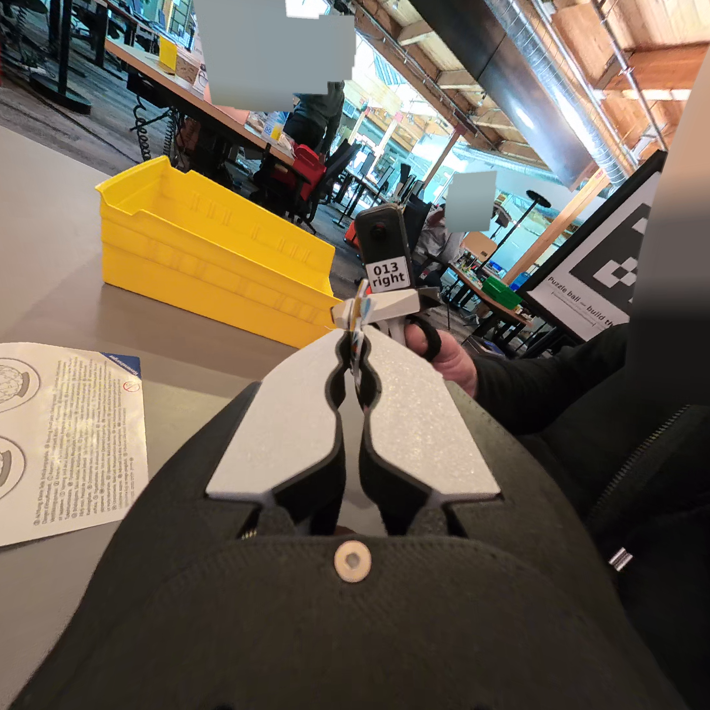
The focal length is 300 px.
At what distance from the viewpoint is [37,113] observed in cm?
213.8

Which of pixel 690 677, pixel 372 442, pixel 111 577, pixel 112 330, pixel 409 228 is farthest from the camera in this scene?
pixel 409 228

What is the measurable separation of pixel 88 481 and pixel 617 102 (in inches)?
242.93

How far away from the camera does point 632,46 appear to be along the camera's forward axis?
133.16 inches

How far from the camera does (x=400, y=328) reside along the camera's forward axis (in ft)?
0.641

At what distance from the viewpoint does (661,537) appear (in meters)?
0.207

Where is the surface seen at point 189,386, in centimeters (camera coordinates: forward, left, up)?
(29.2, 16.2, -3.1)

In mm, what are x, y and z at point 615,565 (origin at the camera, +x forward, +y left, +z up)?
(215, -188, -152)

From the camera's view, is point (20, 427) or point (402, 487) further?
point (20, 427)

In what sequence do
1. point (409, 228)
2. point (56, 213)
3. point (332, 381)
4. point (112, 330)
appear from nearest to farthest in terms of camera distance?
point (332, 381) < point (112, 330) < point (56, 213) < point (409, 228)

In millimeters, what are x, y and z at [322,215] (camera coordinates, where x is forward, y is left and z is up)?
(4924, 535, 2308)

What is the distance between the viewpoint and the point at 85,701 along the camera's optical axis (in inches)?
1.44

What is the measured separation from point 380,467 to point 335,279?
3055 millimetres

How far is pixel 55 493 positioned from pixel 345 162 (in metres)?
2.566

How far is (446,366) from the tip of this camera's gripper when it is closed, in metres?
0.138

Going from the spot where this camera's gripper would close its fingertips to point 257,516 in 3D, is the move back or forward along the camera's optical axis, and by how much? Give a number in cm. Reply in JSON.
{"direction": "back", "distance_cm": 8.3}

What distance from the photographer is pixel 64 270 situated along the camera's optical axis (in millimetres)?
313

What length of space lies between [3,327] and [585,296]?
82.9 centimetres

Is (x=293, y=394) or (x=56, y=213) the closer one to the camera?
(x=293, y=394)

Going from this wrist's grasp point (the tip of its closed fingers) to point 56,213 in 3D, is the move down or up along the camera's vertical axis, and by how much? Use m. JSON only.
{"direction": "up", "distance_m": 0.166}

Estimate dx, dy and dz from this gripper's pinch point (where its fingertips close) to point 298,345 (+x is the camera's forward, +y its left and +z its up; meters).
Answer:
(0.287, 0.082, 0.003)

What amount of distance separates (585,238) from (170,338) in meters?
0.743

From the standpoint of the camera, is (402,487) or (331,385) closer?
(402,487)

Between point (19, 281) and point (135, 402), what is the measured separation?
167 millimetres

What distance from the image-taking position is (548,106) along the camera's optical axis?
12.895 ft

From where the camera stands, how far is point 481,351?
97.66 inches

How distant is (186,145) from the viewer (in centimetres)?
302.6
